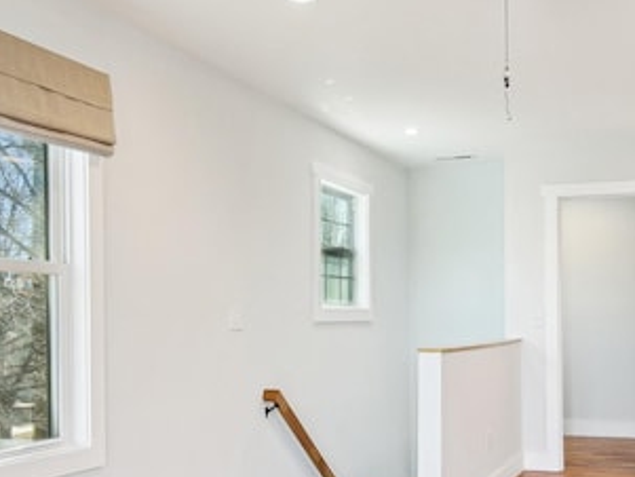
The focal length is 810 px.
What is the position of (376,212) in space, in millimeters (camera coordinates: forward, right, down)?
(6326, 470, -199)

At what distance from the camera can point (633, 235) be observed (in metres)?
7.42

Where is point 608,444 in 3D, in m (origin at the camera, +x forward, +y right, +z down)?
(6.87, 2.59, 1.83)

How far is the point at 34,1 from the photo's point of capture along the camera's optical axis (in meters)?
3.19

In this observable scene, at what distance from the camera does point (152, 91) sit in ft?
12.6

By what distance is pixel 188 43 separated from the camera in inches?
155

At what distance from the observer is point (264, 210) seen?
15.6 feet

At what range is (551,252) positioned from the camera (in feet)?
19.2

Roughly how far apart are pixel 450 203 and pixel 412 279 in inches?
28.4

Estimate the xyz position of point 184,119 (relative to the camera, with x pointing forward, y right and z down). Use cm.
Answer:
(407, -63, -57)

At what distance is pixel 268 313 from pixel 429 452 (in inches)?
51.1

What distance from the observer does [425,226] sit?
687cm

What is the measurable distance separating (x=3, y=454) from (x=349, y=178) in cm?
335

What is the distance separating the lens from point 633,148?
5.75 metres

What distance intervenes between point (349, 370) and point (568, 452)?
2183 millimetres

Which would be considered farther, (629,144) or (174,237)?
(629,144)

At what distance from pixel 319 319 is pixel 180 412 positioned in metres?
1.60

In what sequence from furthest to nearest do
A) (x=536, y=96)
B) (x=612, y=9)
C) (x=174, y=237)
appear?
(x=536, y=96) > (x=174, y=237) > (x=612, y=9)

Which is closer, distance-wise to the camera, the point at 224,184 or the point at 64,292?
the point at 64,292

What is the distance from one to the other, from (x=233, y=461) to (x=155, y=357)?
842mm

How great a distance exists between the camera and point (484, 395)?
15.8 ft

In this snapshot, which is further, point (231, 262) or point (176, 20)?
point (231, 262)

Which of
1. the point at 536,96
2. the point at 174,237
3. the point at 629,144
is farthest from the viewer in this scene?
the point at 629,144
